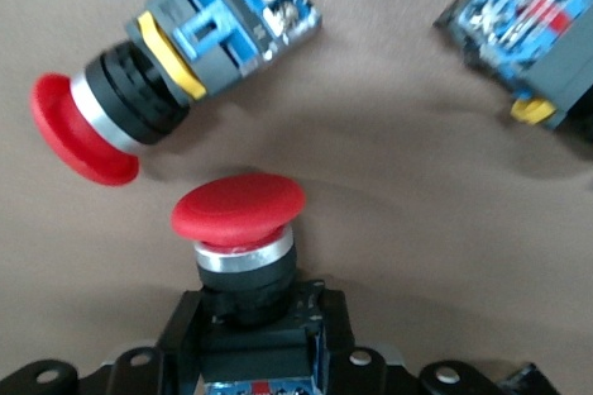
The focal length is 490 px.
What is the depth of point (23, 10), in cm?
15.7
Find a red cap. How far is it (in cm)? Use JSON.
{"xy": [67, 132], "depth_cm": 13.0}
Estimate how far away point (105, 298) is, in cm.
17.4
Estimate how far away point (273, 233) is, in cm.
14.0
